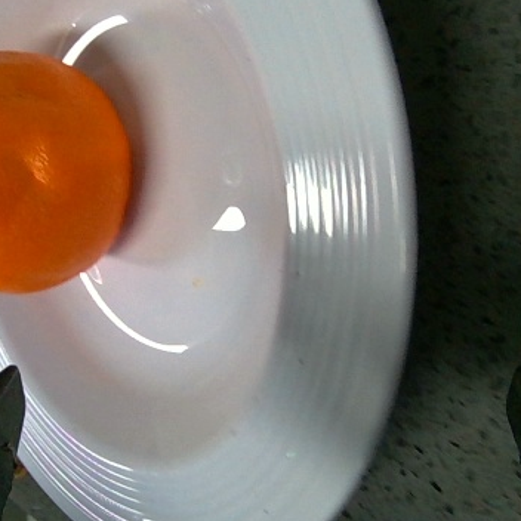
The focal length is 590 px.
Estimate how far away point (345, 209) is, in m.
0.106
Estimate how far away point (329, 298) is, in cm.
11.4
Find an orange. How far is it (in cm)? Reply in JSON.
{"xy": [18, 157], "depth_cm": 15.2}
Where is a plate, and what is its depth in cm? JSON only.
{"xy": [209, 375], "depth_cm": 16.9}
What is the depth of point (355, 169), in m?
0.102
